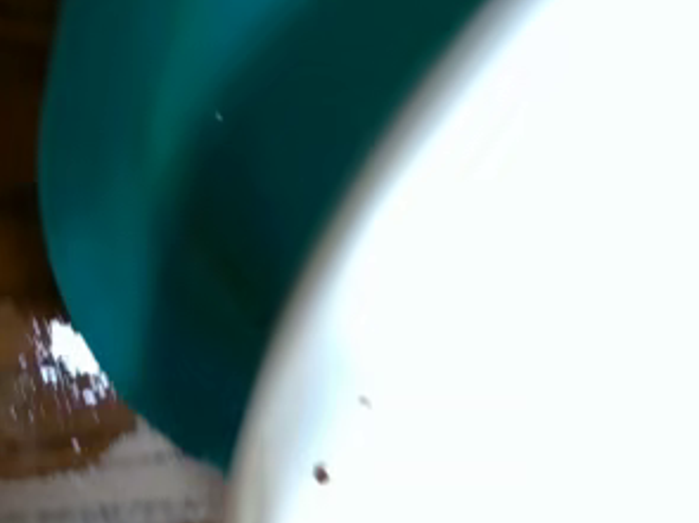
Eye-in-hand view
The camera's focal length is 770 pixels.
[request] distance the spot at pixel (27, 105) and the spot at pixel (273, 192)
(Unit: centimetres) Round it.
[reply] 3 cm
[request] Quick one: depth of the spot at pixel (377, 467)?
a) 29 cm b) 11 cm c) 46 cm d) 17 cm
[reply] b
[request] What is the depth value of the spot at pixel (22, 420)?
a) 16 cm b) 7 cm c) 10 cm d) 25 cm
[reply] c
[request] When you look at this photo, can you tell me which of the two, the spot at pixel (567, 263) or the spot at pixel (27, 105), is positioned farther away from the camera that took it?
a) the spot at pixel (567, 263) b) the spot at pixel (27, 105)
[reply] a
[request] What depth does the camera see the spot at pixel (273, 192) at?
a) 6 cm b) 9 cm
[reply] b
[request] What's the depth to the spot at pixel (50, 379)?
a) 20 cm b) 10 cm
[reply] b
